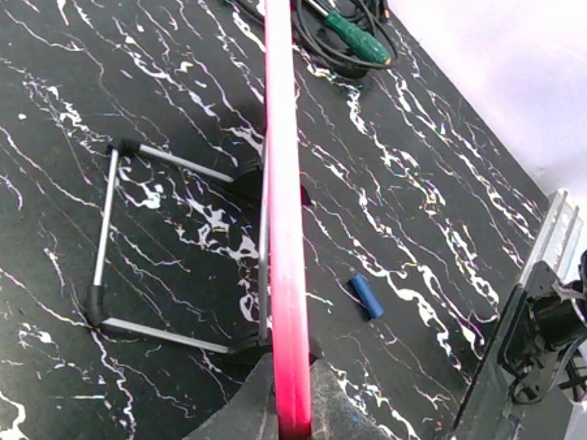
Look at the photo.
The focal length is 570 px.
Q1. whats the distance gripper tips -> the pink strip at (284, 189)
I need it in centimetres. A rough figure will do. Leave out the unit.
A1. 6

